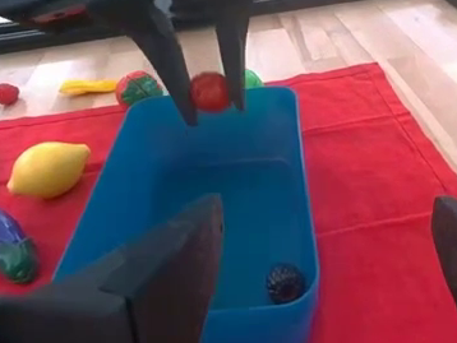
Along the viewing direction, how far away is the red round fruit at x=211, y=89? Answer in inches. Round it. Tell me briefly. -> Measured from the camera, the red round fruit at x=211, y=89 is 9 inches away.
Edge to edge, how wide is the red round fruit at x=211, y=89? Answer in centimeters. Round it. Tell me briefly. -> To fit around the red round fruit at x=211, y=89, the fingers should spread 2 centimeters.
